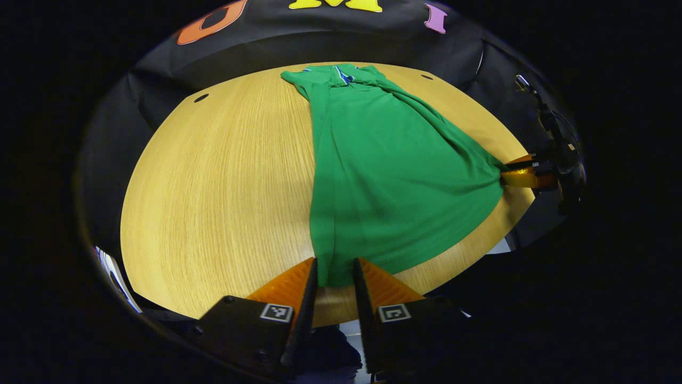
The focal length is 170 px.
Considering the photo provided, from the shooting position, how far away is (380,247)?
0.467 ft

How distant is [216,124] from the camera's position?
0.23 m

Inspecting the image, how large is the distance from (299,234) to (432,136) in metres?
0.24

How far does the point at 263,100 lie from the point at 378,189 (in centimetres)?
30.0

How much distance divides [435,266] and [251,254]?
0.18 meters

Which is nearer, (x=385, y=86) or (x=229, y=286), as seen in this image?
(x=229, y=286)

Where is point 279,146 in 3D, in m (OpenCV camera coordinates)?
(-0.077, -0.070, 0.200)

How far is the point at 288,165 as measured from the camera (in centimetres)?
18.6

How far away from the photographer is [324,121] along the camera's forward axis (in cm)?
22.0

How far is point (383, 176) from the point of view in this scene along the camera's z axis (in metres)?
0.18

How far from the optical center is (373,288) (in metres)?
0.09

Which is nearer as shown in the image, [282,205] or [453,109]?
[282,205]

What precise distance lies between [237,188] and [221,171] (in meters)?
0.05

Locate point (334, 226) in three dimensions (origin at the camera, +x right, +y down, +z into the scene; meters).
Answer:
(-0.005, 0.032, 0.150)

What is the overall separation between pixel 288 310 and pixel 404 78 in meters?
0.63

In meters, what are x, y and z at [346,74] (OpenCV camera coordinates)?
(0.016, -0.342, 0.326)

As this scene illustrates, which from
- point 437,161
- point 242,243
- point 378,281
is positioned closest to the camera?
point 378,281

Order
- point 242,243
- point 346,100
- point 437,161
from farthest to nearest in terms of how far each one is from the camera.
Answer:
point 346,100, point 437,161, point 242,243

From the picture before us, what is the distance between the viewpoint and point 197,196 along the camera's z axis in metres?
0.16

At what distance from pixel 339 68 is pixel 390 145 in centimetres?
37.8

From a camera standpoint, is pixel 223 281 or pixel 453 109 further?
pixel 453 109

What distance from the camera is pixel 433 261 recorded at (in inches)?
5.40

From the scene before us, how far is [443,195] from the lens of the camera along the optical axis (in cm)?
16.9
